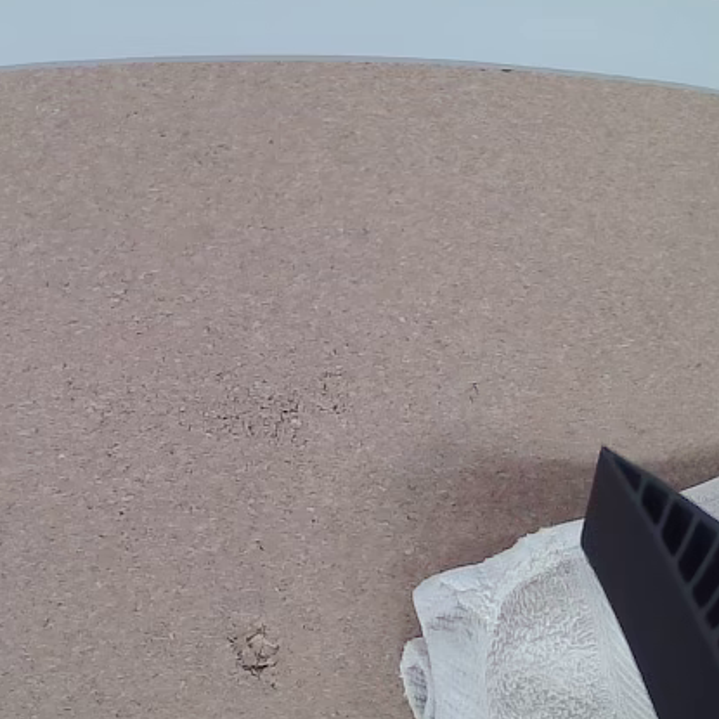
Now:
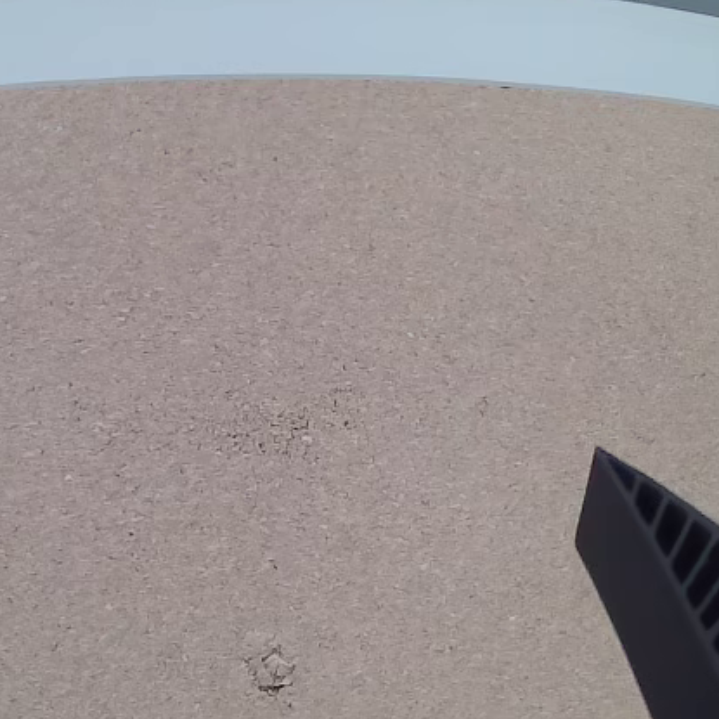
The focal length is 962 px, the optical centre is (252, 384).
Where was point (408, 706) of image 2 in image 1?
[389, 688]
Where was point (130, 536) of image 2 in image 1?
[120, 515]
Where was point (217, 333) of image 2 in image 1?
[209, 316]
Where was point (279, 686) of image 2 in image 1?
[263, 666]
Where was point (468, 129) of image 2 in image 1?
[467, 112]
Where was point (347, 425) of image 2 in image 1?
[336, 409]
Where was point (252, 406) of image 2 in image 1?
[242, 389]
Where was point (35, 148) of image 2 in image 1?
[33, 130]
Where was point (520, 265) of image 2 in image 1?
[515, 252]
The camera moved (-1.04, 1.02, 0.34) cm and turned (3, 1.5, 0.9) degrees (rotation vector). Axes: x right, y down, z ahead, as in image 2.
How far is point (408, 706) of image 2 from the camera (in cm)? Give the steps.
In image 1: (389, 688)
Lens distortion: too large to triangulate
Depth by eye ≈ 26.5 cm
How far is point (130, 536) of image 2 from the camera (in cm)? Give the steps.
In image 1: (120, 515)
Lens distortion: small
Without the rotation = (120, 515) rotated by (-3, -1.5, -0.9) degrees = (95, 570)
Shift in x = 95 - 130 = -35 px
Pixels from centre = 95 - 252 = -157 px
Depth = (focal length * move right - pixels from centre * move ahead) / shift = (962 * (-1.04) - (-157) * 0.34) / (-35) = (-1000.48 - (-53.38)) / (-35) = -947.1 / (-35) = 27.1 cm
